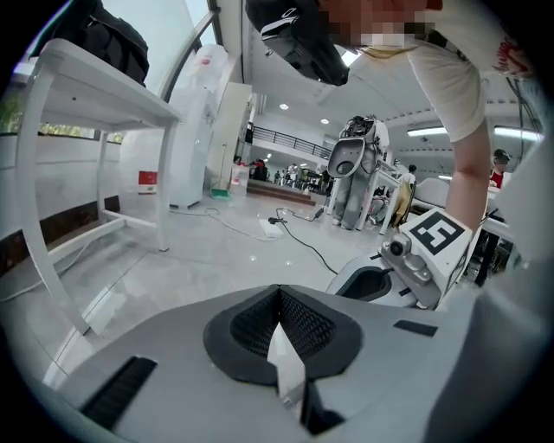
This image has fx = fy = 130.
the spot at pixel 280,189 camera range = 346.5 cm.
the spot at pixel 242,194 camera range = 209.4 cm.
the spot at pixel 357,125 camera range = 101.7 cm.
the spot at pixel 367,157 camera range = 100.4 cm.
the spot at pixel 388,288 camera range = 11.2 cm.
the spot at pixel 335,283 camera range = 15.0 cm.
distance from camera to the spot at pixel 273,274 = 39.6 cm.
